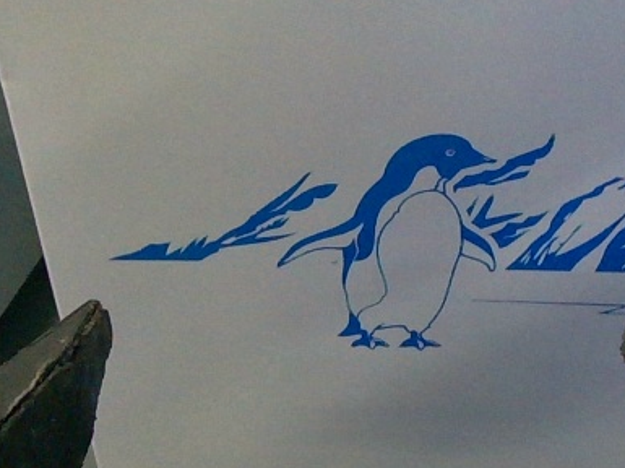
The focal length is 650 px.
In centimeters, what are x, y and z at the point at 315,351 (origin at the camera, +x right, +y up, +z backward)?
(0.2, -5.6, -31.7)

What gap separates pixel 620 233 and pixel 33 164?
25.2cm

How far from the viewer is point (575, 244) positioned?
0.28 meters

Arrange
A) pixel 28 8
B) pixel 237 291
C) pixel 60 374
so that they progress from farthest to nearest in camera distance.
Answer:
pixel 237 291
pixel 28 8
pixel 60 374

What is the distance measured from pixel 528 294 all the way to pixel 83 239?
0.20 metres

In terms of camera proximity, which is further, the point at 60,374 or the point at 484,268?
the point at 484,268

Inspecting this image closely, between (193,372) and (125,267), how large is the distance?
0.07m

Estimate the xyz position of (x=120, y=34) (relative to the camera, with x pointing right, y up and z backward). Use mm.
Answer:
(-72, 75, -238)

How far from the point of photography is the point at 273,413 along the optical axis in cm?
34.0

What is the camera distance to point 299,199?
0.27 metres

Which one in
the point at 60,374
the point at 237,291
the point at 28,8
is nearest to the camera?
the point at 60,374

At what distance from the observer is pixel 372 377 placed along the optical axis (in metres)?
0.32

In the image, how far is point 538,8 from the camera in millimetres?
228

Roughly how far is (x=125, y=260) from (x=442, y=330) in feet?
0.49

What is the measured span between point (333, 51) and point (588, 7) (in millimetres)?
93

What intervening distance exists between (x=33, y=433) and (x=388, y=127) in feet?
0.65

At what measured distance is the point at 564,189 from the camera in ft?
0.88

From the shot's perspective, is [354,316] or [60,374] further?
[354,316]

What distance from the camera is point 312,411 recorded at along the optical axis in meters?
0.34

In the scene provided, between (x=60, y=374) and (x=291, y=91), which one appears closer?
(x=60, y=374)

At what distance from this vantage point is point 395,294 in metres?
0.30

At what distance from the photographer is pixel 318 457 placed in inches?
14.06

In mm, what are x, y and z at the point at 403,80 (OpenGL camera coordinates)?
(35, 58, -244)
